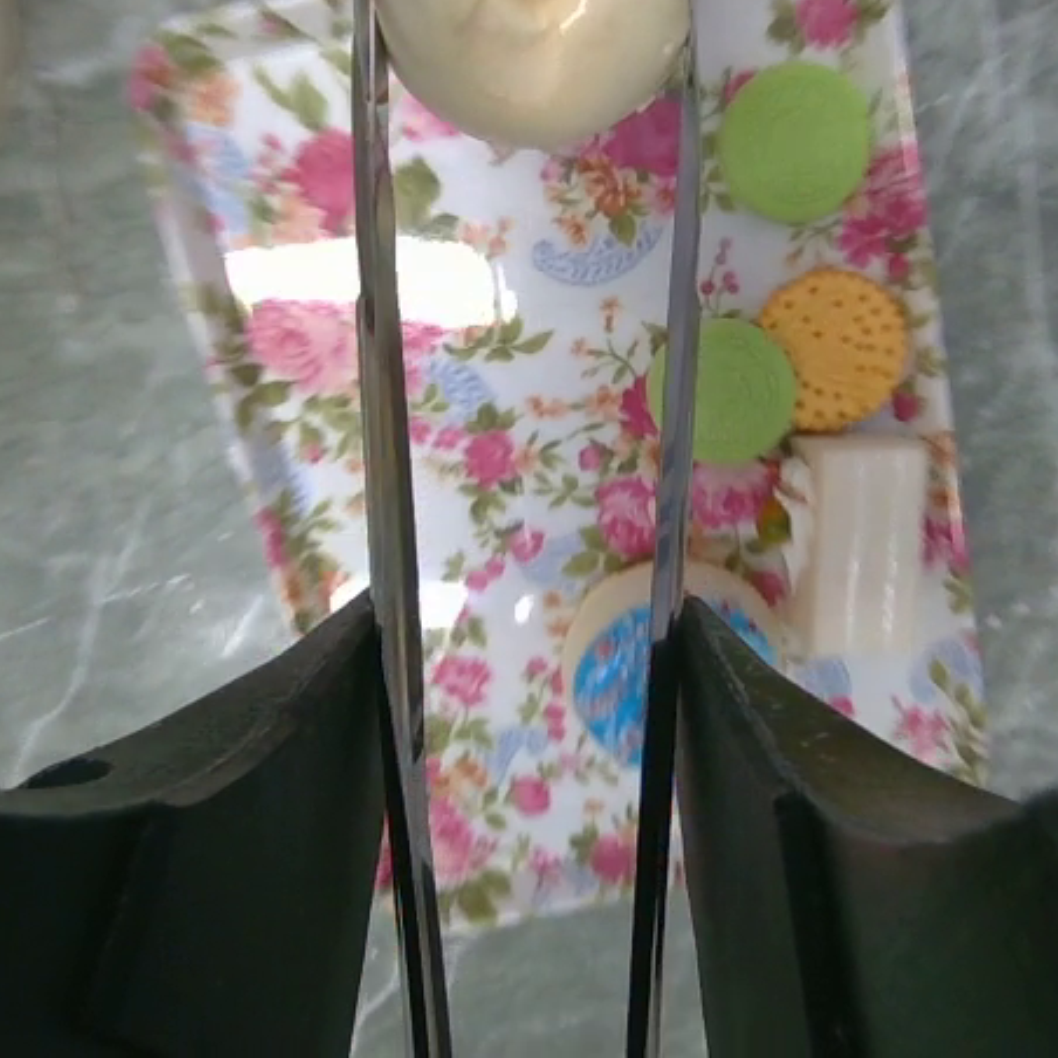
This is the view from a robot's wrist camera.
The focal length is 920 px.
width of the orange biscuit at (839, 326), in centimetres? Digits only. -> 3.6
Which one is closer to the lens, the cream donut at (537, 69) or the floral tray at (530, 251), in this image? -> cream donut
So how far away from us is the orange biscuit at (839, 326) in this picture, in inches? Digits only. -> 10.8
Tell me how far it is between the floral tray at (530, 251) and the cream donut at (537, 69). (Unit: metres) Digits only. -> 0.098
